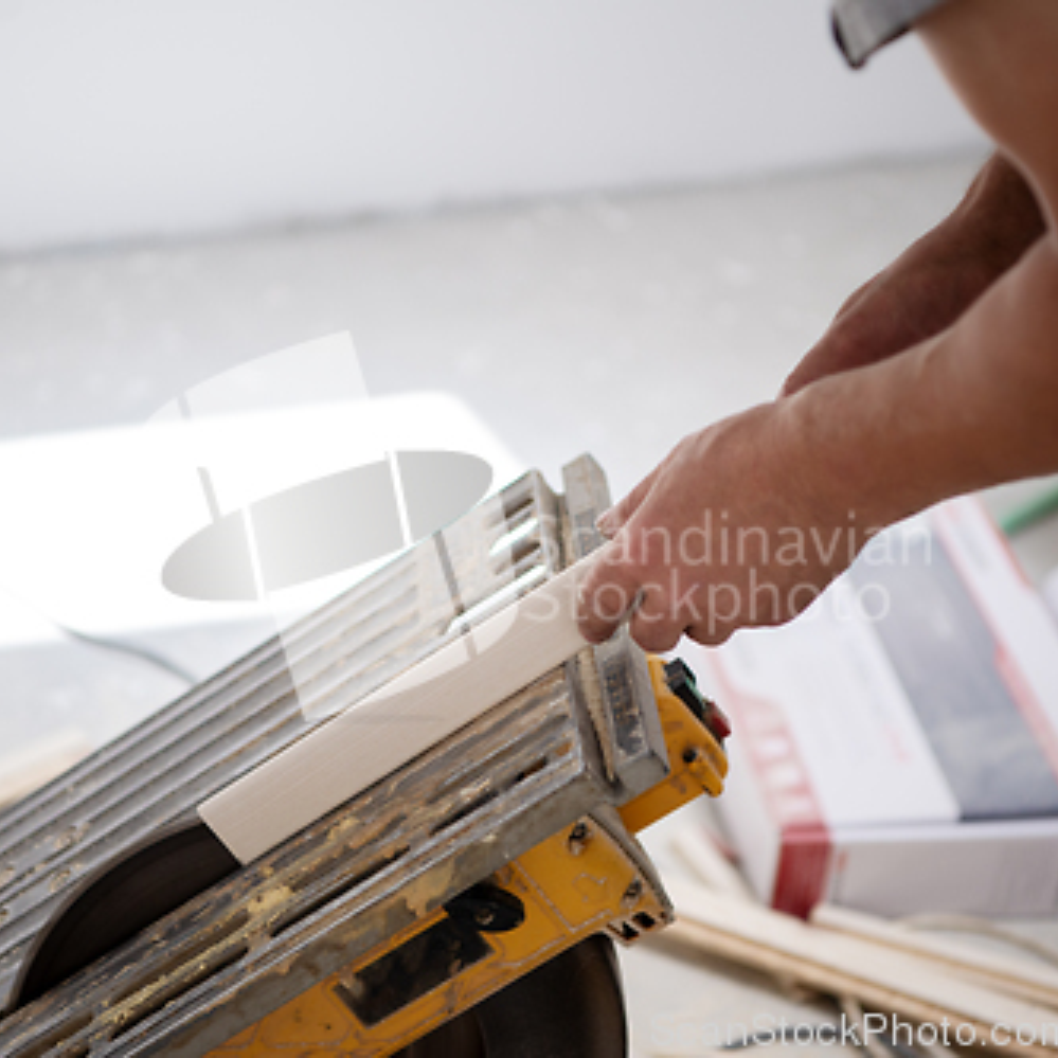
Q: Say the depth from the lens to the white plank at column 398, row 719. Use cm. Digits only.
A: 81.0
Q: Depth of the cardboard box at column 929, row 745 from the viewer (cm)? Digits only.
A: 121.6
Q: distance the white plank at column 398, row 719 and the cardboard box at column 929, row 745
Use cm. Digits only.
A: 57.5
